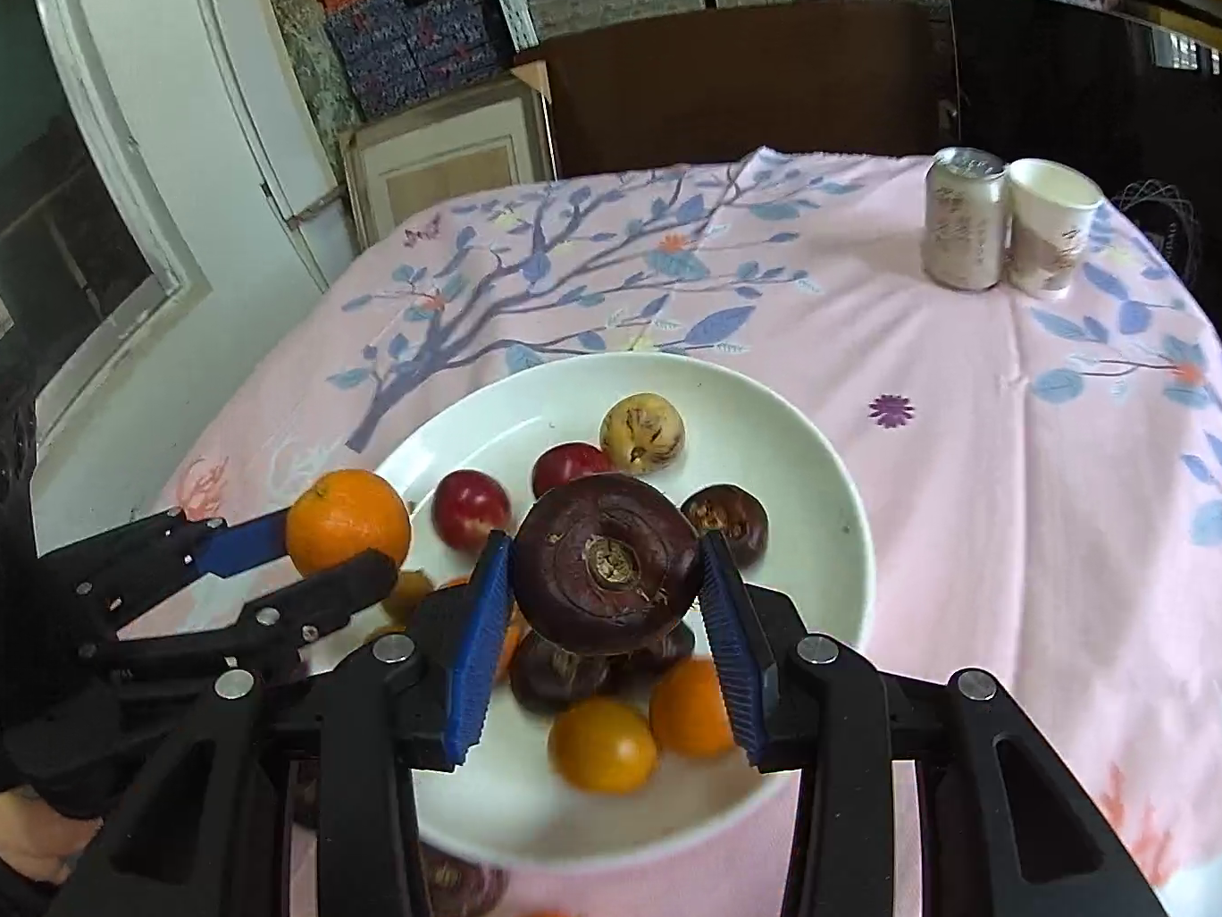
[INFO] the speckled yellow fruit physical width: 4.0 centimetres
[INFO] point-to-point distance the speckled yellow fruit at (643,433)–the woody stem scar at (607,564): 15.0 centimetres
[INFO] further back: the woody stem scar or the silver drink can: The silver drink can
